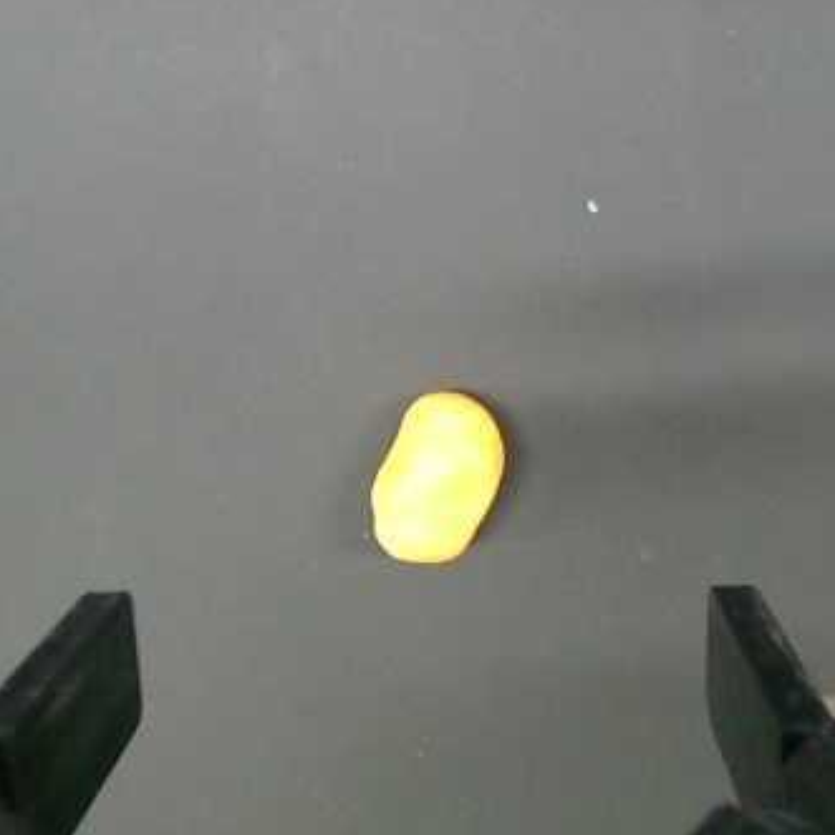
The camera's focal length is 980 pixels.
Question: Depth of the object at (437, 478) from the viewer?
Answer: About 49.9 cm

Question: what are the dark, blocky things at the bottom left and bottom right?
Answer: they look like the two fingers of the gripper.

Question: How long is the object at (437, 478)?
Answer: About 9.5 cm

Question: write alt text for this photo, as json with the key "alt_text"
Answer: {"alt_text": "a lumpy yellow-orange object on a grey surface, seen between two dark gripper fingers"}

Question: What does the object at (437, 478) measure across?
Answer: About 6.4 cm

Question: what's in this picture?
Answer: a smooth, rounded yellow-orange object sits on a plain grey surface, with two dark gripper fingers reaching in from the bottom corners.

